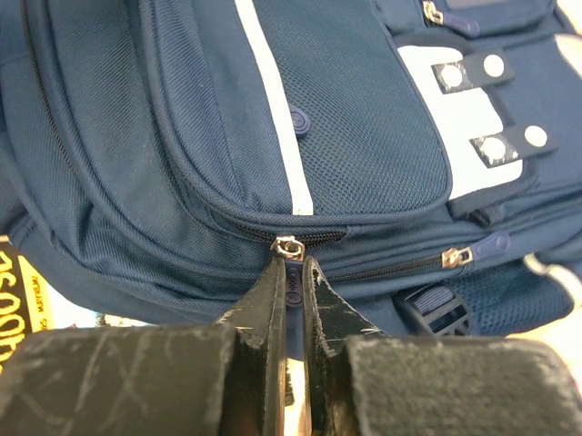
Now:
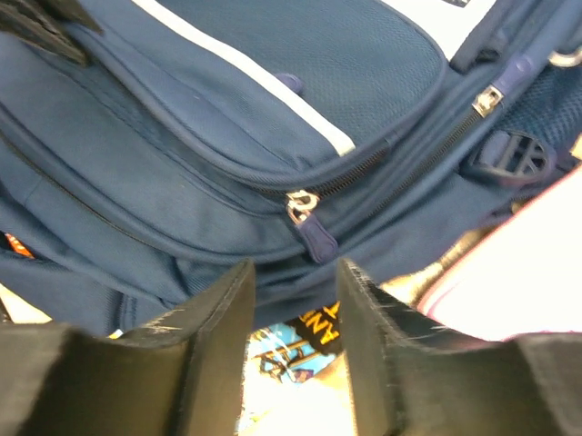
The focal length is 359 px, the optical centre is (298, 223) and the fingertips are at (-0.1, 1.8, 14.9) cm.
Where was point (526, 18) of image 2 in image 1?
[527, 211]
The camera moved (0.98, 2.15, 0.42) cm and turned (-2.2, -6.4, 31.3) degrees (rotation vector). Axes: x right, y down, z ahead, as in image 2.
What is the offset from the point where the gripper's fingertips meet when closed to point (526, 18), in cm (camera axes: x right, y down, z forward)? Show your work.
In image 1: (527, 211)
Lens distortion: small
Without the rotation = (527, 211) rotated by (2.2, 6.4, -31.3) degrees = (540, 57)
Shift in y = 57 - 18 = 39 px
Pixels from centre = 57 - 223 = -166 px
Depth = (focal length × move down - pixels from centre × move ahead) / shift = (359 × 2.15 - (-166) × 0.42) / 39 = (771.85 - (-69.72)) / 39 = 841.57 / 39 = 21.6 cm
Right of the camera ≈ 13.9 cm
Down from the camera ≈ -12.6 cm
Offset = (right, down, depth) - fingertips = (13.9, -12.6, 21.6) - (-0.1, 1.8, 14.9) = (14.0, -14.4, 6.7) cm
Is that point where the fingertips would close? no
